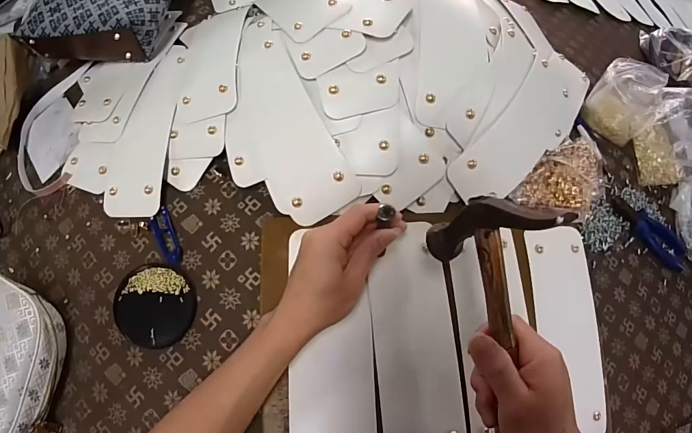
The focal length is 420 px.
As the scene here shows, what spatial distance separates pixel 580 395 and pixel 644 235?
0.266m

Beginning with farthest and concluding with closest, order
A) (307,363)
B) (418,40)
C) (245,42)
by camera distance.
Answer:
(245,42), (418,40), (307,363)

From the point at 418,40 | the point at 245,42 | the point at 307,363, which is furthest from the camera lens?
the point at 245,42

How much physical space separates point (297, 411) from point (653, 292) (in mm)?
493

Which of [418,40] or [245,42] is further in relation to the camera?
[245,42]

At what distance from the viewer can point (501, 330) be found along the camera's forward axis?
29.8cm

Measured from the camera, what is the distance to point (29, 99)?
1.734ft

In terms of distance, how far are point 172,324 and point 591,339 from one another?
0.481 m

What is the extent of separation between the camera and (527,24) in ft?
2.101

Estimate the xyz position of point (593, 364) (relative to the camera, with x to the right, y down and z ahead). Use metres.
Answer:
(0.289, 0.171, 0.406)

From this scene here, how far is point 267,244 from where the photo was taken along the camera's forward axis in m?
0.469

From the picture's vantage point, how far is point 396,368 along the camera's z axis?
41.0 centimetres

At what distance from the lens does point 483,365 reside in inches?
11.34

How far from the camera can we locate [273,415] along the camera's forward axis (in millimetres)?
386

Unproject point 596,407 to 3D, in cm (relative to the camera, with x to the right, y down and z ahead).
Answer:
(28.7, 21.6, 38.1)

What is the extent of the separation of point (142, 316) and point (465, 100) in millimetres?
445

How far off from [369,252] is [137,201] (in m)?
0.297

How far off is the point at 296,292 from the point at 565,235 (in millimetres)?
340

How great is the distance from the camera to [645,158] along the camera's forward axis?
55.3 centimetres

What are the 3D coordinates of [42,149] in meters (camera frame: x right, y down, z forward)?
(-0.460, -0.104, 0.510)

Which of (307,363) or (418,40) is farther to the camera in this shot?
(418,40)

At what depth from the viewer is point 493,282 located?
0.300 meters

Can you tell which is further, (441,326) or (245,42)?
(245,42)
